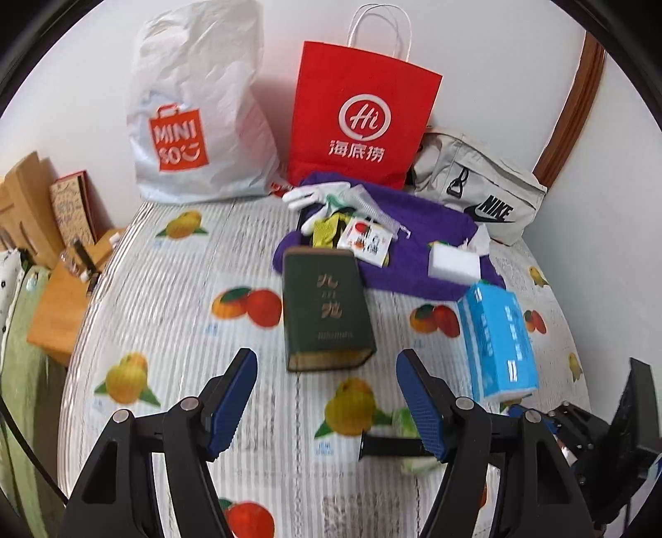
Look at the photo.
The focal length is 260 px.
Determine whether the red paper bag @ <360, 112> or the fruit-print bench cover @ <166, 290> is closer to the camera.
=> The fruit-print bench cover.
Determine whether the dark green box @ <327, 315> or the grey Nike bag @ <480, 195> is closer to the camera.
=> The dark green box.
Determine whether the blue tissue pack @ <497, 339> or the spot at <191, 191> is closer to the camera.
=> The blue tissue pack @ <497, 339>.
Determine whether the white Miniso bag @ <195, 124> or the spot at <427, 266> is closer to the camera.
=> The white Miniso bag @ <195, 124>.
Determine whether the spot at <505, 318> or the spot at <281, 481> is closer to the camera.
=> The spot at <281, 481>.
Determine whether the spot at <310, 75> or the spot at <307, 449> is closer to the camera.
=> The spot at <307, 449>.
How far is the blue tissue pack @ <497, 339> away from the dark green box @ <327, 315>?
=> 8.4in.
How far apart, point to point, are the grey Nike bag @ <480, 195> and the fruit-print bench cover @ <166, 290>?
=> 22.0in.
